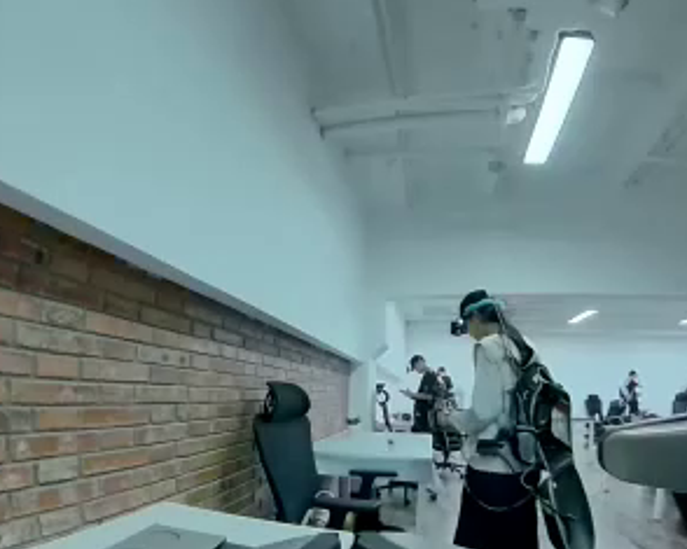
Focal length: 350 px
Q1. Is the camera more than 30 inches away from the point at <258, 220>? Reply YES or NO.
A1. YES

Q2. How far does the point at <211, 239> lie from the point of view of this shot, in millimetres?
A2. 1062 millimetres

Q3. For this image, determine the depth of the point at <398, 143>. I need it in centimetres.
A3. 281.7 centimetres

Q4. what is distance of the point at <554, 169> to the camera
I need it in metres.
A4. 3.171 metres

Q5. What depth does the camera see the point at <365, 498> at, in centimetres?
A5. 142.1 centimetres

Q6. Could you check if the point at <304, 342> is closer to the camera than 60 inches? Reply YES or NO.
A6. NO

